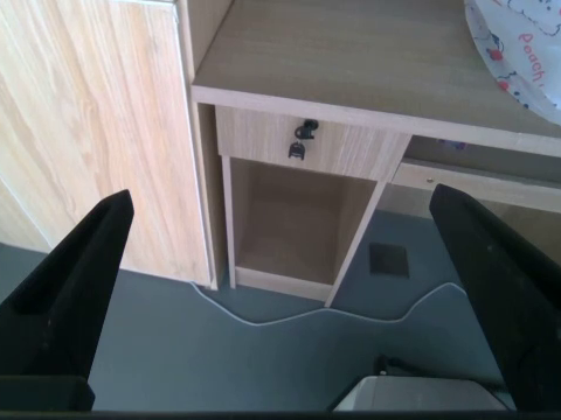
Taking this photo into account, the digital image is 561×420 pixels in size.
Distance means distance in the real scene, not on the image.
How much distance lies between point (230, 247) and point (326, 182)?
1.275 ft

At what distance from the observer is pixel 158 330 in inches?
35.67

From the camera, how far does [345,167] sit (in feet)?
1.95

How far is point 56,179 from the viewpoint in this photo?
671mm

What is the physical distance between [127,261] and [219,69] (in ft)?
1.81

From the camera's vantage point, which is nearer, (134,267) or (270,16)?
(270,16)

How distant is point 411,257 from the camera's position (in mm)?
1102

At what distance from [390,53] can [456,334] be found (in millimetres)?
717

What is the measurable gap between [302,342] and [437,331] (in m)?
0.34

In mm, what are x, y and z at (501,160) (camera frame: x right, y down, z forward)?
(316, -71, 584)

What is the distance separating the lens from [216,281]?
91.6 cm

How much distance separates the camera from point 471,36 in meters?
0.62

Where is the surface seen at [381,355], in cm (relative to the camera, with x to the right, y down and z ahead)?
(23.4, 34.0, 91.7)

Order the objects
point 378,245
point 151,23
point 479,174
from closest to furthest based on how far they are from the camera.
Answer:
point 151,23 < point 479,174 < point 378,245

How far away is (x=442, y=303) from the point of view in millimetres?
1023

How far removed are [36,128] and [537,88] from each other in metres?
0.71

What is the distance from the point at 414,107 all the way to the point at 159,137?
1.177 ft

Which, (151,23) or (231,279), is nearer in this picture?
(151,23)

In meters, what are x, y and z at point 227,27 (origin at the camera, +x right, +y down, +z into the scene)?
(-0.083, -0.284, 0.594)

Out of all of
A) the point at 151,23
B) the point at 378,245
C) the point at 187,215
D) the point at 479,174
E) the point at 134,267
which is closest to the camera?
the point at 151,23

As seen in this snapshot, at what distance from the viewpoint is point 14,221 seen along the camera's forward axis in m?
0.81

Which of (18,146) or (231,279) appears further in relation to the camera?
(231,279)

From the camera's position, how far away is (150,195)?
0.68 metres
